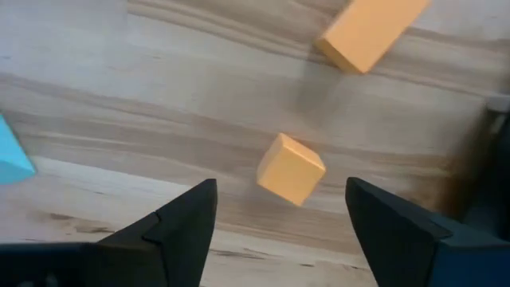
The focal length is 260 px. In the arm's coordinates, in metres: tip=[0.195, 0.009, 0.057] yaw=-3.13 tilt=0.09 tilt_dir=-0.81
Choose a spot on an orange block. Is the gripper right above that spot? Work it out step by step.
Orange block: at (291, 171)
Going straight down, the gripper lands at: (283, 154)
Error right in the image ≈ 0.005 m
Error up in the image ≈ -0.009 m
Image right, in the arm's axes = (cos(yaw), sin(yaw)) = (cos(-3.13), sin(-3.13)) = (-1.000, -0.012)
Image up, in the arm's axes = (-sin(yaw), cos(yaw)) = (0.012, -1.000)
Move = error right * image right + error up * image up = 0.005 * (-1.000, -0.012) + (-0.009) * (0.012, -1.000) = (-0.005, 0.009) m
Target = tip + move = (0.195, 0.009) + (-0.005, 0.009) = (0.190, 0.018) m
Length of the move = sqrt((-0.005)^2 + 0.009^2) = 0.010 m
Lined up (within 0.02 m)? 0.010 < 0.02, so yes
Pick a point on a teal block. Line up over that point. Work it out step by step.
Teal block: at (17, 167)
Going straight down, the gripper lands at: (283, 154)
Error right in the image ≈ -0.182 m
Error up in the image ≈ -0.018 m
Image right, in the arm's axes = (cos(yaw), sin(yaw)) = (cos(-3.13), sin(-3.13)) = (-1.000, -0.012)
Image up, in the arm's axes = (-sin(yaw), cos(yaw)) = (0.012, -1.000)
Move = error right * image right + error up * image up = -0.182 * (-1.000, -0.012) + (-0.018) * (0.012, -1.000) = (0.182, 0.020) m
Target = tip + move = (0.195, 0.009) + (0.182, 0.020) = (0.377, 0.029) m
Length of the move = sqrt(0.182^2 + 0.020^2) = 0.183 m
Lined up before moving (within 0.02 m)? 0.183 >= 0.02, so no
